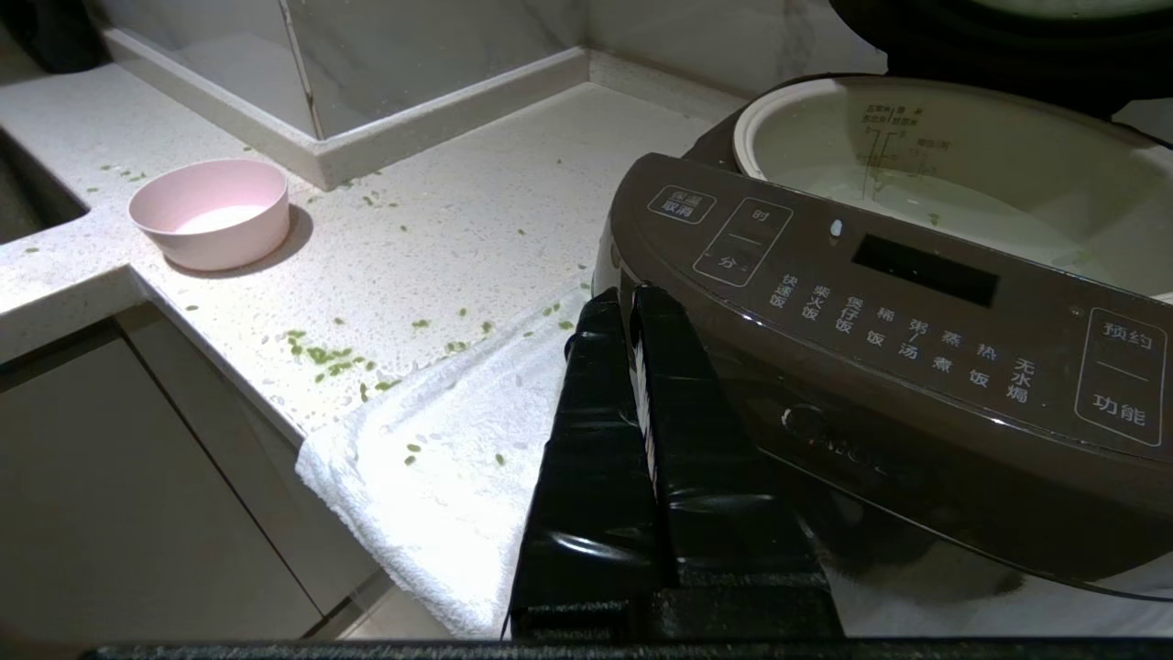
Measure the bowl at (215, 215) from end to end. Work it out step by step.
Physical size ≈ 12.1 cm
Endpoints: (134, 222), (288, 209)
Size in the image = √((288 − 134)² + (222 − 209)²) = 155 px
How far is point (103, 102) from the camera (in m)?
0.700
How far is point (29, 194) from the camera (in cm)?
76.3
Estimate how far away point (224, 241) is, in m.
0.459
